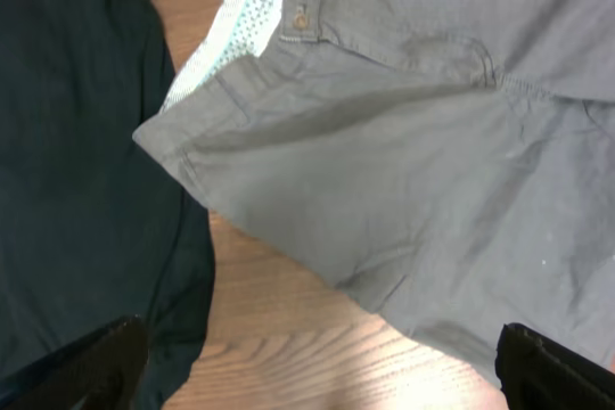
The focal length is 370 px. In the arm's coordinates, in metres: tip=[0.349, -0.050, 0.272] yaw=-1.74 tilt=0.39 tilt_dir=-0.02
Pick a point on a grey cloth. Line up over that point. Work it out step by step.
Grey cloth: pixel (426, 148)
Going straight down, the gripper lands at: (341, 219)
Gap right in the picture ≈ 0.082 m
Gap up in the picture ≈ 0.072 m
Picture right, in the arm's axes = (cos(yaw), sin(yaw)) = (cos(-1.74), sin(-1.74)) = (-0.168, -0.986)
Picture up, in the arm's axes = (-sin(yaw), cos(yaw)) = (0.986, -0.168)
Move = gap right × picture right + gap up × picture up = 0.082 × (-0.168, -0.986) + 0.072 × (0.986, -0.168) = (0.057, -0.093) m
New position = tip + move = (0.349, -0.050) + (0.057, -0.093) = (0.406, -0.143) m
Length of the move = √(0.057² + (-0.093)²) = 0.109 m
Lined up already (within 0.02 m)? 0.109 ≥ 0.02, so no
